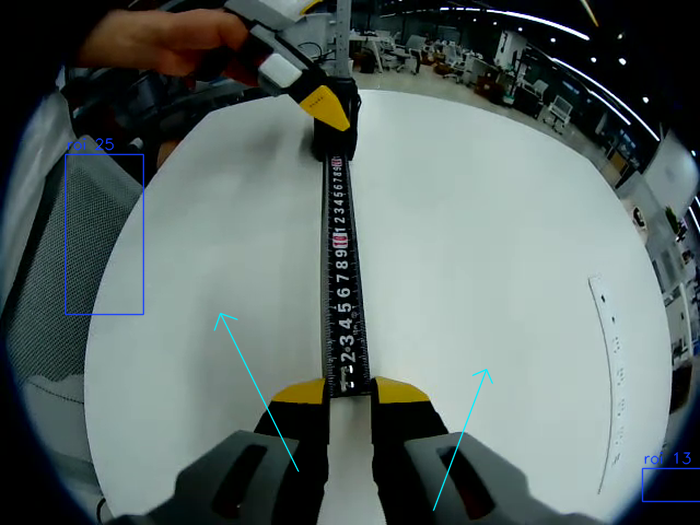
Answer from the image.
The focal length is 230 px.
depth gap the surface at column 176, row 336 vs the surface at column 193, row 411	2.5 centimeters.
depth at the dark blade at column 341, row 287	13.9 centimeters.
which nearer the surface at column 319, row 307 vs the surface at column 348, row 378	The surface at column 348, row 378.
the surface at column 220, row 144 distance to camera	25.8 centimeters.
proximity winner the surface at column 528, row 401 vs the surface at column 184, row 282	The surface at column 528, row 401.
